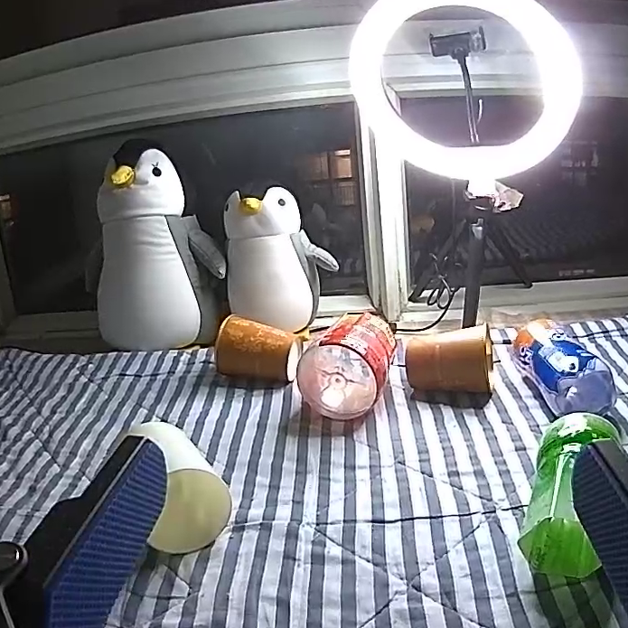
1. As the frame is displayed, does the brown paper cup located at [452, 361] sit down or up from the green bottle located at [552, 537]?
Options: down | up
up
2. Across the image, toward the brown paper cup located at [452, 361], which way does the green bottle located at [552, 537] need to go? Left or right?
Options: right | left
left
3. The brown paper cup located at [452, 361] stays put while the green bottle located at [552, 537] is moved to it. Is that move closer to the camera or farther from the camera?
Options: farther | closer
farther
